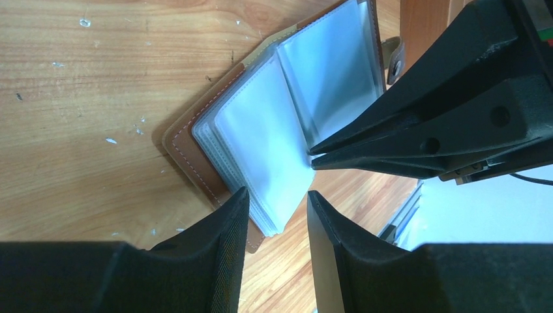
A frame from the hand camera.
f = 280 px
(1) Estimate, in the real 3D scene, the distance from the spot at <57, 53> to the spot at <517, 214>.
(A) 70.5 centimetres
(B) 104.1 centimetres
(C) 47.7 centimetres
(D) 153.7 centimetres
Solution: A
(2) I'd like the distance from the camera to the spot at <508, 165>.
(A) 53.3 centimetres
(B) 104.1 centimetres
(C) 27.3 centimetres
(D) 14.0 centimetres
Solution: D
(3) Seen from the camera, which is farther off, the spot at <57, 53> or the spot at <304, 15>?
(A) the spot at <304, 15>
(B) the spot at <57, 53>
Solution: A
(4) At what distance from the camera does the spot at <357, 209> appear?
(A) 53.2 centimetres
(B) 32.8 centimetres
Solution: B
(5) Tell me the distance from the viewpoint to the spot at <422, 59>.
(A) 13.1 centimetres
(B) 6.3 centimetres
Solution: A
